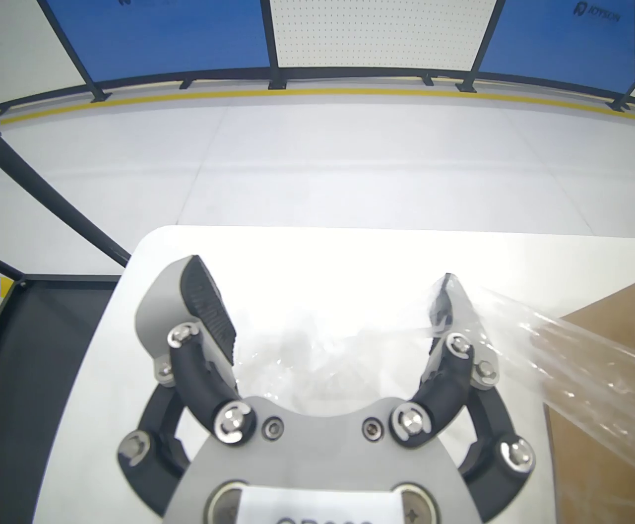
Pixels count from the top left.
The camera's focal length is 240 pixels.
point (240, 69) distance from viewpoint: 1.7 m.
measured depth of point (498, 130): 1.5 m.
depth to point (407, 7): 1.4 m.
